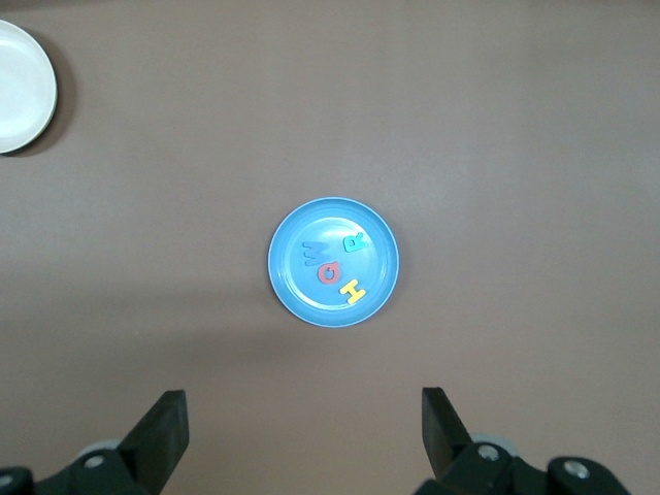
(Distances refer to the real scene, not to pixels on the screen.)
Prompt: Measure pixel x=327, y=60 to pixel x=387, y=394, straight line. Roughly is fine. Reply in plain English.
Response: About 0.53 m.

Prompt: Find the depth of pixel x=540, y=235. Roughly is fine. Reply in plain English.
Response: Roughly 0.63 m.

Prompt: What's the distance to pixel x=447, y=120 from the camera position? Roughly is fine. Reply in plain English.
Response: Pixel x=447, y=120 sits about 0.62 m away.

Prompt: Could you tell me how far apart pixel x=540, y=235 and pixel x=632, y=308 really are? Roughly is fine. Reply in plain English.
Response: About 0.19 m apart.

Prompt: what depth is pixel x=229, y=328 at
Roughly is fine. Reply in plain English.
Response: Its depth is about 0.63 m.

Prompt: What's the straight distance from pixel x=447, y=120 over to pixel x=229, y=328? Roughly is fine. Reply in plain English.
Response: My estimate is 0.47 m.

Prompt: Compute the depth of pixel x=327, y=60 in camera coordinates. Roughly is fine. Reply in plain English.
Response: About 0.61 m from the camera.

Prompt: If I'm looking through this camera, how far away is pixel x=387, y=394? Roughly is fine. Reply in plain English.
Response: Looks like 0.64 m.

